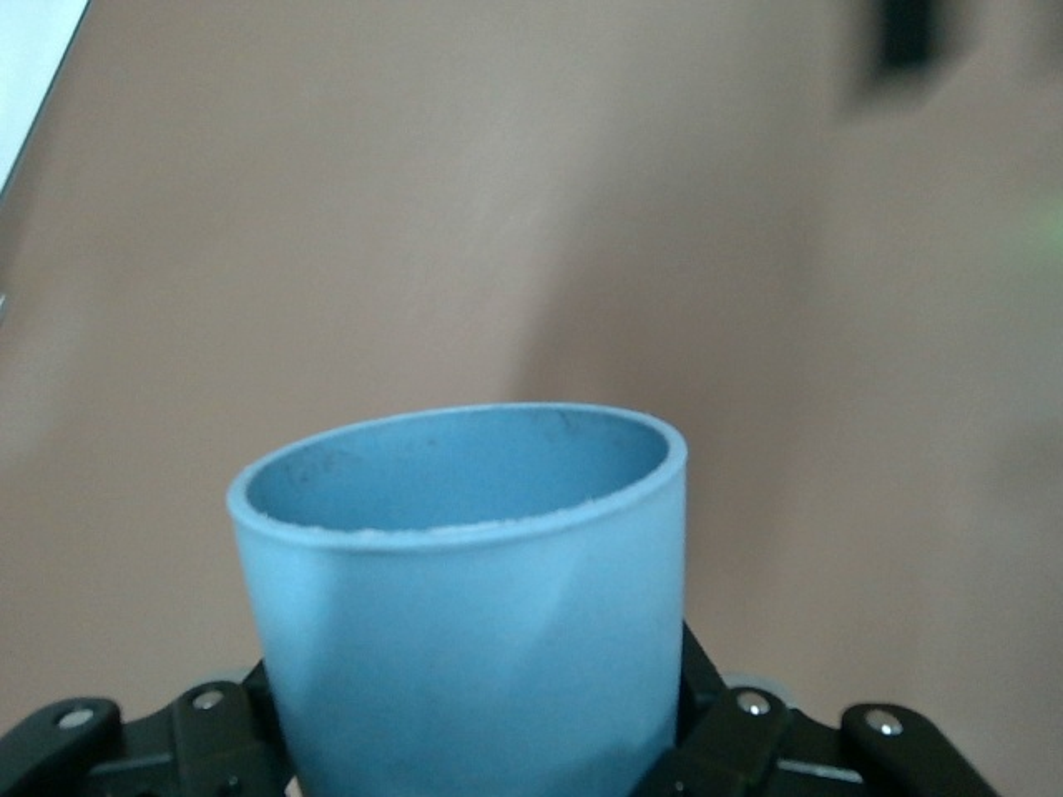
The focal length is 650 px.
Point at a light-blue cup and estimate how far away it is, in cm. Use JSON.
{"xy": [462, 572], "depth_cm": 7.5}
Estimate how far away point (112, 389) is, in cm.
52.0
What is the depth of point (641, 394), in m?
0.554
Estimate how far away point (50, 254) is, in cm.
53.0
